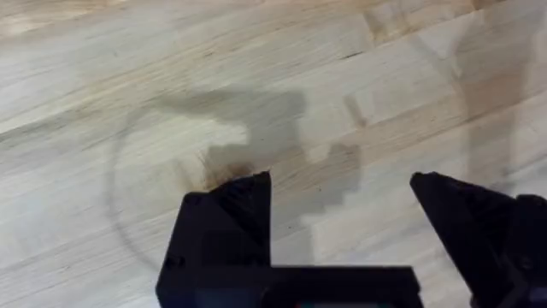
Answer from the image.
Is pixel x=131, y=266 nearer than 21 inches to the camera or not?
yes
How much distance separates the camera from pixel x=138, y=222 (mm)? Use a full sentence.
Looking through the camera, pixel x=138, y=222 is about 362 millimeters away.
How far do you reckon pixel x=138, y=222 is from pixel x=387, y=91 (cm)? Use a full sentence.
The distance from pixel x=138, y=222 to pixel x=387, y=91 is 34.4 centimeters.
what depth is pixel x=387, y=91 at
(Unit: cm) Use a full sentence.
The distance from the camera to pixel x=387, y=91 is 39.8 centimeters.
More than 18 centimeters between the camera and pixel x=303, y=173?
yes
